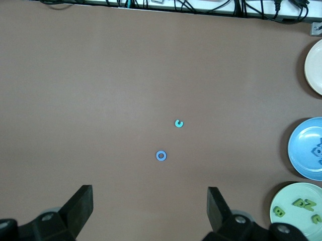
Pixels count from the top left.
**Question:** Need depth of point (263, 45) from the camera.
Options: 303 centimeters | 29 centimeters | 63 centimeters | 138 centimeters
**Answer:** 63 centimeters

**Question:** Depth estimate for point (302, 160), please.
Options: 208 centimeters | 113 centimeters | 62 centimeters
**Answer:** 62 centimeters

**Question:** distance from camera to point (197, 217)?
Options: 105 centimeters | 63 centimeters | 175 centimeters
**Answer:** 63 centimeters

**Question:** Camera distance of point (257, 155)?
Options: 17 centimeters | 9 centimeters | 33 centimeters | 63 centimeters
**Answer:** 63 centimeters

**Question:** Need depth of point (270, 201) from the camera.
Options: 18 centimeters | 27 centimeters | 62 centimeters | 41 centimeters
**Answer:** 62 centimeters

